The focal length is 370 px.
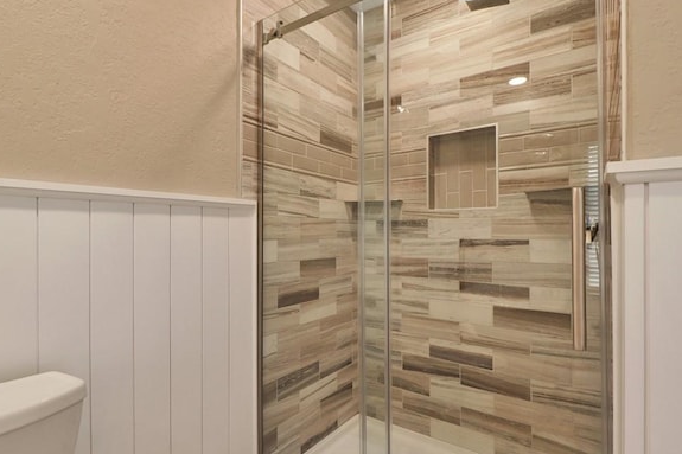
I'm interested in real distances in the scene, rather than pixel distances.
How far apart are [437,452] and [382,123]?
146 cm

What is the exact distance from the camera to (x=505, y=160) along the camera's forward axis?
62.5 inches

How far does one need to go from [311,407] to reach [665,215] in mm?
1389

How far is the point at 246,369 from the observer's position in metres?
1.34

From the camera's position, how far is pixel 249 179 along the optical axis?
4.50 feet

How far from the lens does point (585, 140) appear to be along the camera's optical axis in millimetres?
1381

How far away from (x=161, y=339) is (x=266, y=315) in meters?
0.43

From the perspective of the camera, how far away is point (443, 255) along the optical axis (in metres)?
1.73

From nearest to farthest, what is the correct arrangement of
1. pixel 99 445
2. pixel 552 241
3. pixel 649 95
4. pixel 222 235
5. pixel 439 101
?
1. pixel 649 95
2. pixel 99 445
3. pixel 222 235
4. pixel 552 241
5. pixel 439 101

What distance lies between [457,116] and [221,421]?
61.7 inches

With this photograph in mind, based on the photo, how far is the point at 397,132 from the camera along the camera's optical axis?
1.76 m

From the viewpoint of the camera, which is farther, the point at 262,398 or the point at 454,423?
the point at 454,423

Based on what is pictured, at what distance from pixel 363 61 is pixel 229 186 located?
697 millimetres

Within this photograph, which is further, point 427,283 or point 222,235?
point 427,283

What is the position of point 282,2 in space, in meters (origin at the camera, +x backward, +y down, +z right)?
(-1.55, -0.94, -0.25)

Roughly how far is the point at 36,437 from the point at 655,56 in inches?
51.6

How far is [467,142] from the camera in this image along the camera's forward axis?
5.55 ft

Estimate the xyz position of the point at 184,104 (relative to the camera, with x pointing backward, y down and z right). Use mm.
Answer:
(-1141, -383, -493)

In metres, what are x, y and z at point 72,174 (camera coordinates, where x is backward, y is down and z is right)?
(-0.88, -0.13, -0.66)

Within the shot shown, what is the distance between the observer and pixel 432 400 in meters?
1.74

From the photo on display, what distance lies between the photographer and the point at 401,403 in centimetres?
180

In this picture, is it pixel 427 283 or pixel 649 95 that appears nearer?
pixel 649 95

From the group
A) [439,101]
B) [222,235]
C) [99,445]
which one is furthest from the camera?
[439,101]
